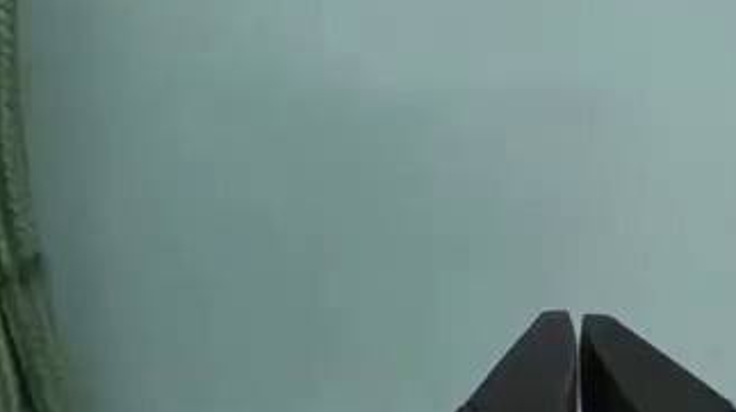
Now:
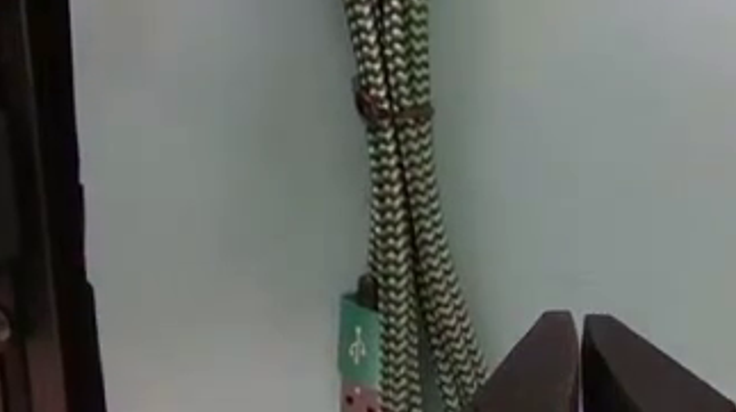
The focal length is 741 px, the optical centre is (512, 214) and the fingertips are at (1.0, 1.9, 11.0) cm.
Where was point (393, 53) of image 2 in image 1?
out of view
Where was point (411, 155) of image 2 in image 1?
[26, 312]
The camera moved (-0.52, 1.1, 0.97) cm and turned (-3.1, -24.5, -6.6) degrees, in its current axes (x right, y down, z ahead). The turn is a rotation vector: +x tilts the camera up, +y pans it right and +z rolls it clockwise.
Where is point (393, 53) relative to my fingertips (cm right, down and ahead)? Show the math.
In image 1: out of view, so can't triangulate
Depth by eye ≈ 14.4 cm
Right of the camera = (x − centre x) × depth ÷ focal length = (393 − 512) × 14.4 ÷ 741 = -2.3 cm
Down from the camera = (y − centre y) × depth ÷ focal length = (53 − 214) × 14.4 ÷ 741 = -3.1 cm
From the fingertips = (right, down, depth) − fingertips = (-2.3, -3.1, 14.4) − (1.0, 1.9, 11.0) = (-3.3, -5.0, 3.4) cm
Would closing now pinch that exact spot? no
